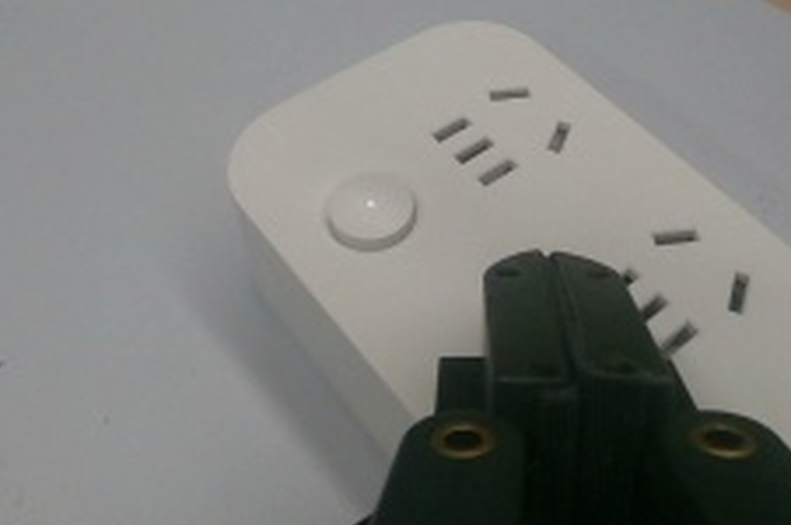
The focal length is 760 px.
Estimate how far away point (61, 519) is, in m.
0.13
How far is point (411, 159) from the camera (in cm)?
13.6
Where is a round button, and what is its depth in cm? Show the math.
Position in the image: (369, 211)
Edge pixels: (323, 213), (414, 213)
Apparent span = 414 - 323 = 91 px
Physical span ≈ 1.5 cm
Depth = focal length · physical span / apparent span = 760 · 1.5 / 91 = 12.5 cm
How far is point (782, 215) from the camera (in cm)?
17.5
